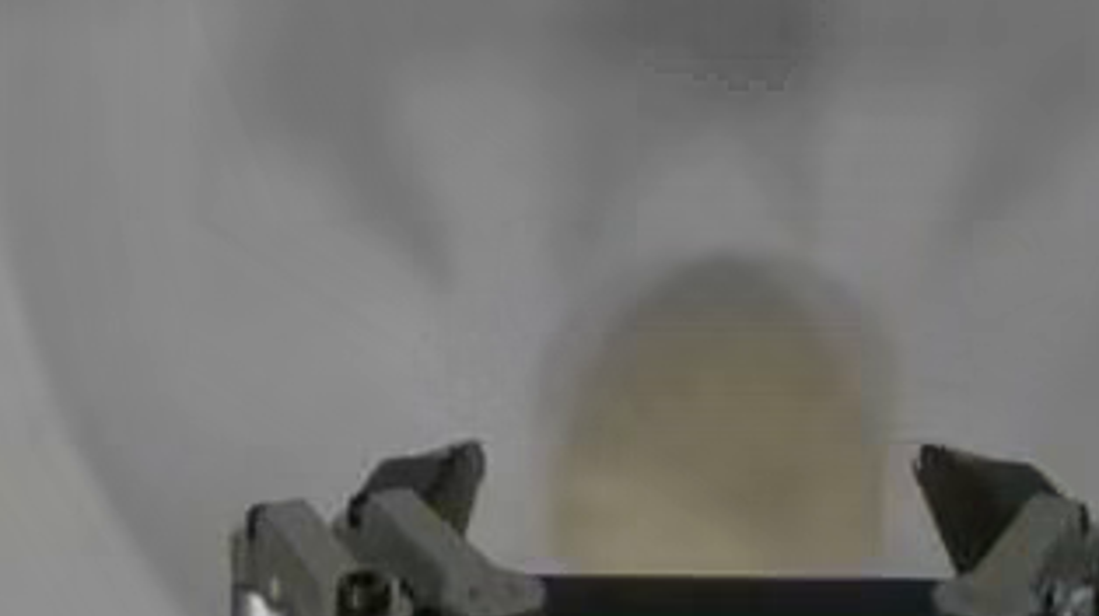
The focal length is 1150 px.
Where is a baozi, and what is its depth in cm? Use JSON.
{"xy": [719, 414], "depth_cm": 28.5}
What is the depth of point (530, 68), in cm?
27.8
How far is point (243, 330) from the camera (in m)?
0.27
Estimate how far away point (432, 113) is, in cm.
27.6
